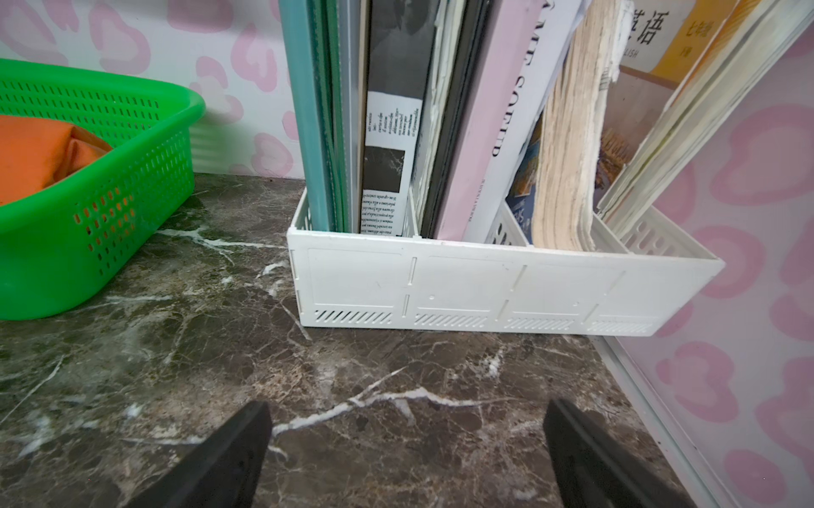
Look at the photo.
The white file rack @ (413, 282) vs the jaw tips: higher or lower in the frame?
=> higher
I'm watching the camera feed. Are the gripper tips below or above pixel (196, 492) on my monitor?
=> above
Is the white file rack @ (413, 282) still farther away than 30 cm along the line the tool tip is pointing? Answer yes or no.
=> no
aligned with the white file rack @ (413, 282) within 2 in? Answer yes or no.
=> yes
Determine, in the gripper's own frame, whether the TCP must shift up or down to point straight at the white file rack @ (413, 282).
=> down
